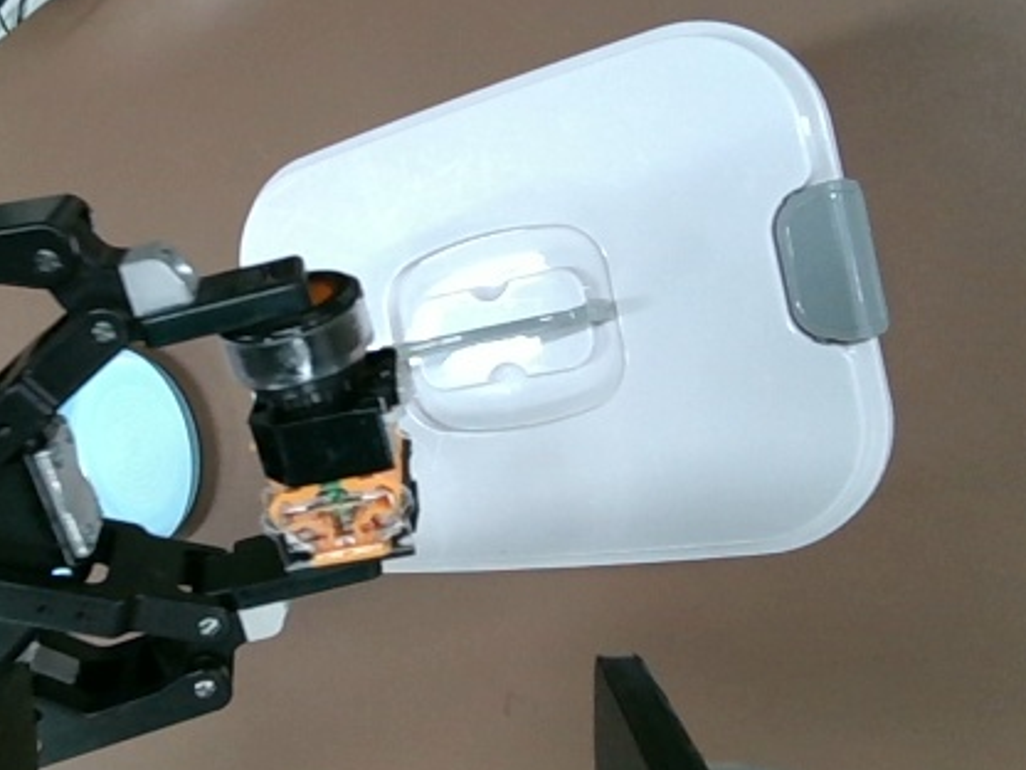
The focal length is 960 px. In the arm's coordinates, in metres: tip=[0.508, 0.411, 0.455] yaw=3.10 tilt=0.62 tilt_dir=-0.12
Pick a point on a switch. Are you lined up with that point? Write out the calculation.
Switch: at (319, 401)
Going straight down, the gripper lands at: (754, 423)
Error right in the picture: about -0.035 m
Error up in the picture: about 0.040 m
Picture right, in the arm's axes = (cos(yaw), sin(yaw)) = (cos(3.10), sin(3.10)) = (-0.999, 0.042)
Picture up, in the arm's axes = (-sin(yaw), cos(yaw)) = (-0.042, -0.999)
Move = error right * picture right + error up * picture up = -0.035 * (-0.999, 0.042) + 0.040 * (-0.042, -0.999) = (0.033, -0.041) m
Target = tip + move = (0.508, 0.411) + (0.033, -0.041) = (0.541, 0.370) m
Length of the move = sqrt(0.033^2 + (-0.041)^2) = 0.053 m
Lined up (within 0.02 m)? 0.053 >= 0.02, so no
